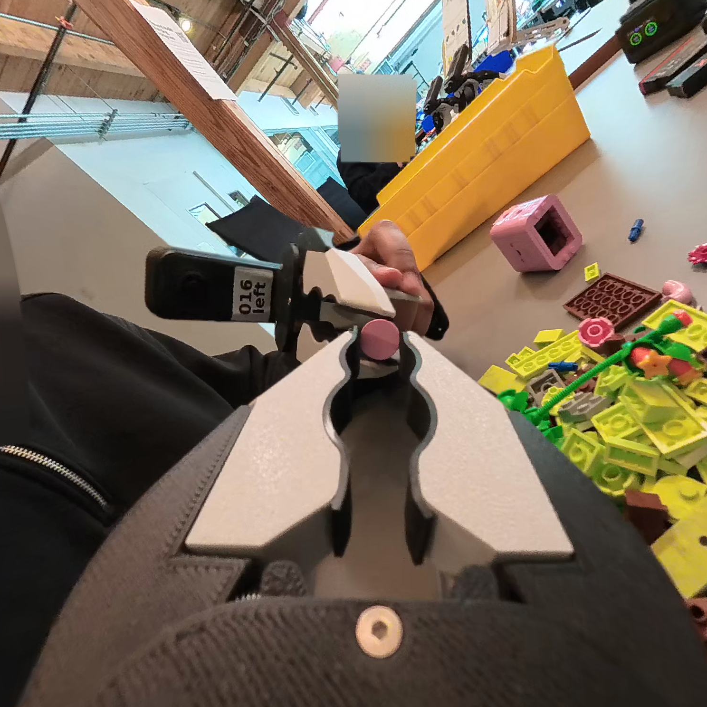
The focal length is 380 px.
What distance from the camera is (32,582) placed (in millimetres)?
225

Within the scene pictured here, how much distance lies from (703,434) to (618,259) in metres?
0.162

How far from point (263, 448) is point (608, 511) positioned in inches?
2.71

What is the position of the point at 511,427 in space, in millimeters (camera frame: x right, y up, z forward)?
(37, -18, 86)

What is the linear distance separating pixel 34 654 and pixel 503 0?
4.853 ft

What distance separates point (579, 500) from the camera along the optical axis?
0.068 metres

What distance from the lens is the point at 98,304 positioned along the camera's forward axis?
12.906ft

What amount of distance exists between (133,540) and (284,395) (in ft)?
0.143

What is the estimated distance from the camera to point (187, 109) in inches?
71.52

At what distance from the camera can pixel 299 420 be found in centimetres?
9.1

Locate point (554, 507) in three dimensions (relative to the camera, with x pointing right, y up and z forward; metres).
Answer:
(0.037, -0.029, 0.067)

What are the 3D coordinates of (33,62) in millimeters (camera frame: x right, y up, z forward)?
(-2684, 2436, 3564)

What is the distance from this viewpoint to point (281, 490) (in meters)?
0.074

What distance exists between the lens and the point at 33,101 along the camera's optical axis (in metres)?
3.443

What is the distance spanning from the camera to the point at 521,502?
68mm

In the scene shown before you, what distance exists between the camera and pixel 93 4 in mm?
1672

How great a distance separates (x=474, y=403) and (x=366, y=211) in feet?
7.764

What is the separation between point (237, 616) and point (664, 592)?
62 mm
